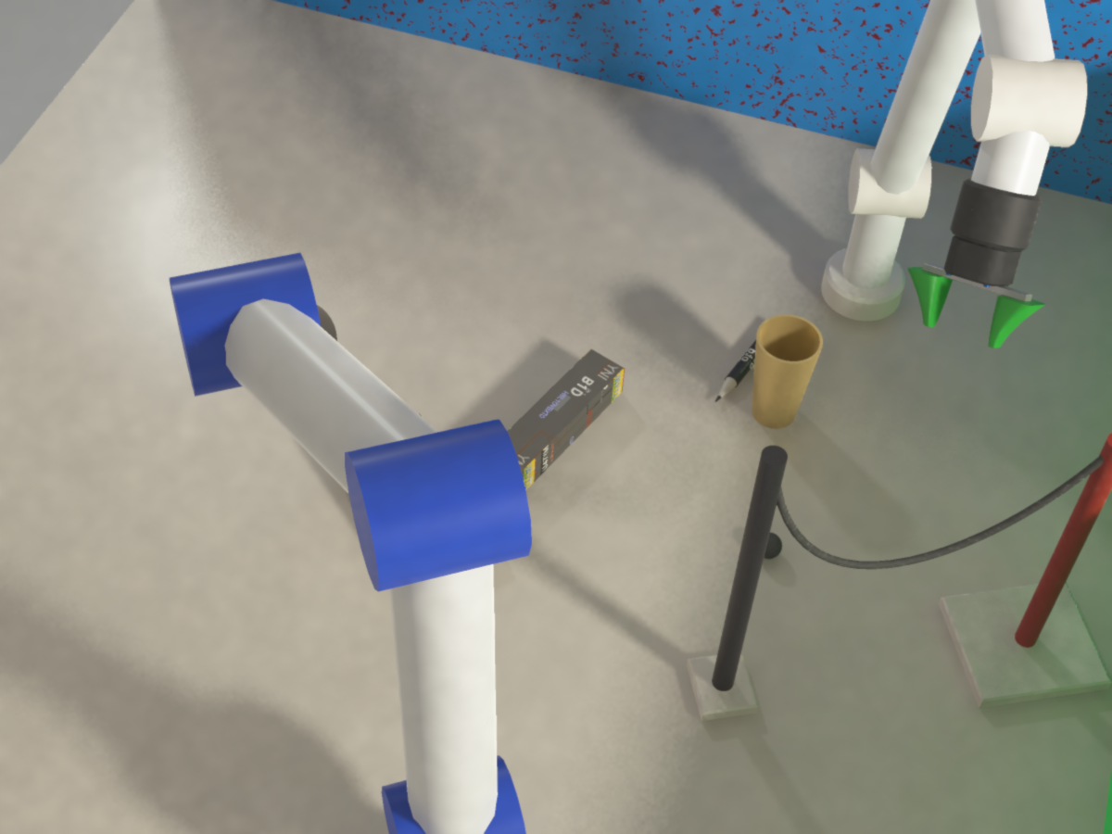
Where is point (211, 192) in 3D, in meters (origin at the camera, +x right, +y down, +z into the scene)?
(-0.397, -0.259, 1.936)

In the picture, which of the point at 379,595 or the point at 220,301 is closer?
the point at 220,301

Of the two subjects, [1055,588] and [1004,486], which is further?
[1004,486]

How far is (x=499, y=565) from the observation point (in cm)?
162.4

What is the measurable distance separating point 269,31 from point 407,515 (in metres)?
1.30

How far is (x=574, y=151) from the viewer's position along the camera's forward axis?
2.01 metres

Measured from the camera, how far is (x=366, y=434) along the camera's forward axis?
3.419 ft

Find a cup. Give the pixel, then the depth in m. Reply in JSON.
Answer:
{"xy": [783, 368], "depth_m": 1.660}

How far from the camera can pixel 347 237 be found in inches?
74.74

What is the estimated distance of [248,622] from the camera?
1572 millimetres

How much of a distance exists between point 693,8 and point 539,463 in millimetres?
627

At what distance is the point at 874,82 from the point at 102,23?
2.08 meters

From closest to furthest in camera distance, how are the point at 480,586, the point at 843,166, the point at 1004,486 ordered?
the point at 480,586 → the point at 1004,486 → the point at 843,166

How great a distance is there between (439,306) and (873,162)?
19.23 inches

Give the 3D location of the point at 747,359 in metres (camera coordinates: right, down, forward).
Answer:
(0.204, -0.062, 1.785)

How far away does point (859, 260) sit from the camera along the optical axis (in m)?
1.81

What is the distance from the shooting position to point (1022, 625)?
1.55 meters

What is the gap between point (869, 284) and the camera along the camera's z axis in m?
1.82
